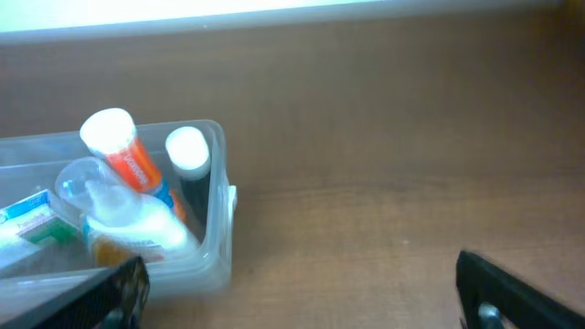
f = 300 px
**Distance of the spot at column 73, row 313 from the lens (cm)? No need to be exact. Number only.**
6

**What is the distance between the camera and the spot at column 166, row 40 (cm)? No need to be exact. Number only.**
53

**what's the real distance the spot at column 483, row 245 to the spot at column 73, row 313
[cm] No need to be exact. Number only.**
33

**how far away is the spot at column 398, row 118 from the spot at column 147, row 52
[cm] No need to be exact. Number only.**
43

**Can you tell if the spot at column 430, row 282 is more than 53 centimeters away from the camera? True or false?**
False

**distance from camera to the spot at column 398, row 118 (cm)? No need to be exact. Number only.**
39

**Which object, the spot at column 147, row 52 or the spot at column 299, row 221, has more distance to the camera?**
spot at column 147, row 52

